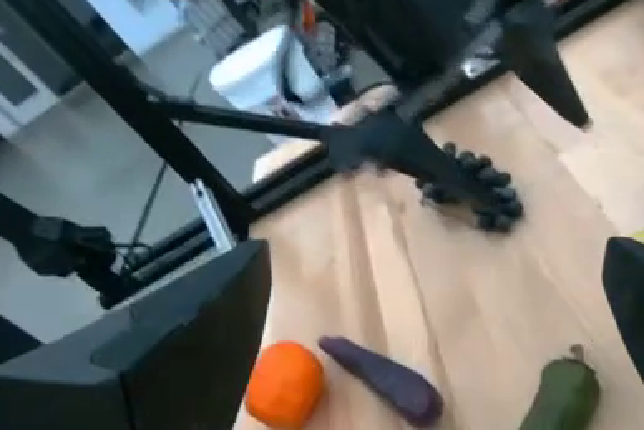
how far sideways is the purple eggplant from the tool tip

left 0.2 inches

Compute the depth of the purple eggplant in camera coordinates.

17.0 inches

